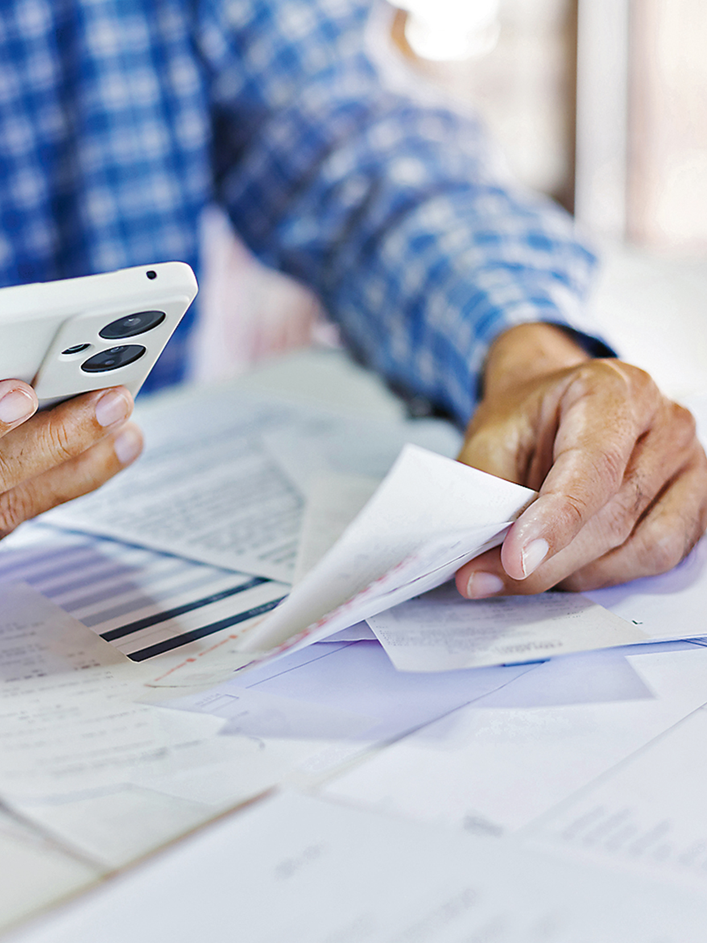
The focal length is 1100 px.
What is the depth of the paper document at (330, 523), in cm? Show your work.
Opposite edges: (375, 478), (293, 583)
True size ~ 7.8 cm
Size in pixels = sqrt((375 - 293)**2 + (583 - 478)**2) = 133 px
Distance from the camera = focal length * true size / size in pixels = 1100 * 7.8 / 133 = 64.5 cm
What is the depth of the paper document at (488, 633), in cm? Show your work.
Opposite edges: (387, 654), (636, 627)
True size ~ 11.2 cm
Size in pixels = sqrt((636 - 387)**2 + (654 - 627)**2) = 250 px
Distance from the camera = focal length * true size / size in pixels = 1100 * 11.2 / 250 = 49.3 cm
